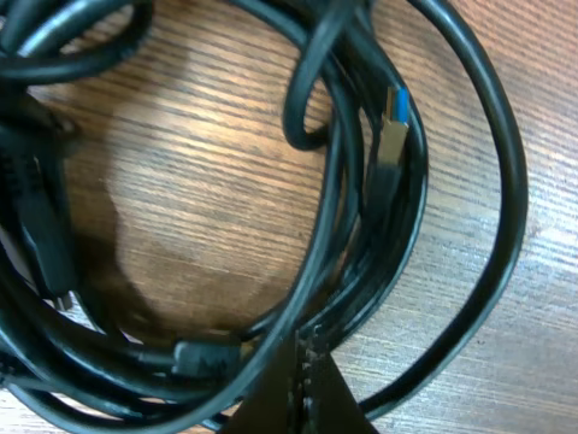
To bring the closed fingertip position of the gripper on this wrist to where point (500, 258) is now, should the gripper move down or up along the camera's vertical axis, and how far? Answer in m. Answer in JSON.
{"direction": "up", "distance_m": 0.024}

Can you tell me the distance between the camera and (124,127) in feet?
0.376

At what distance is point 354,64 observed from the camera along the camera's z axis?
95 millimetres

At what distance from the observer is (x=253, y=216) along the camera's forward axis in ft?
0.417

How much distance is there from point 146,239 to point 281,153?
0.166 feet

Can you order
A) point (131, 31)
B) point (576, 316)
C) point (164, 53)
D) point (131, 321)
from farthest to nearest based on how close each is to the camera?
point (576, 316)
point (131, 321)
point (164, 53)
point (131, 31)

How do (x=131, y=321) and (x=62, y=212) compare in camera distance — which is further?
(x=131, y=321)

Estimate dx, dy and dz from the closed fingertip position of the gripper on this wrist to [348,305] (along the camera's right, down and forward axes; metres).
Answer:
(0.016, -0.006, 0.028)

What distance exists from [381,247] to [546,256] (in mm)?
76

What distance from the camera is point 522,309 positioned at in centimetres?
15.1

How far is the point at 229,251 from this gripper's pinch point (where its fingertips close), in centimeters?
4.7

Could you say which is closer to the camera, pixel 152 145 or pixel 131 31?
pixel 131 31

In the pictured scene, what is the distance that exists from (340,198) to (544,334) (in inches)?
4.45

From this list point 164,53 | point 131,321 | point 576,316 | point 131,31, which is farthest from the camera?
point 576,316

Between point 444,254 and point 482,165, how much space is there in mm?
34

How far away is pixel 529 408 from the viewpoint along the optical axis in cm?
16.8

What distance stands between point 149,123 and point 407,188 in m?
0.077

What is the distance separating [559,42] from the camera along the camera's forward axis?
0.120 metres

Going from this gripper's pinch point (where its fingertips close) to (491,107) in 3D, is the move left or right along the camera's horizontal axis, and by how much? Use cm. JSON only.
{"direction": "right", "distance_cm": 4.4}

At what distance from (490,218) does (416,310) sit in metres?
0.043

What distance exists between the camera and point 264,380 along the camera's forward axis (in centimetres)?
6.9

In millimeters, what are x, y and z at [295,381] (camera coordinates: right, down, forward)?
(1, 30, 72)

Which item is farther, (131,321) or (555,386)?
(555,386)

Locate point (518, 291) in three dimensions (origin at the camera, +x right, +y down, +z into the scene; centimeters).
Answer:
(9.0, 2.9, 14.8)

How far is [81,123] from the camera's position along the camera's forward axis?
0.371ft

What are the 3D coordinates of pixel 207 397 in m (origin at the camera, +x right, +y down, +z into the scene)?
(-0.023, 0.052, 0.114)

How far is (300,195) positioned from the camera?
127 mm
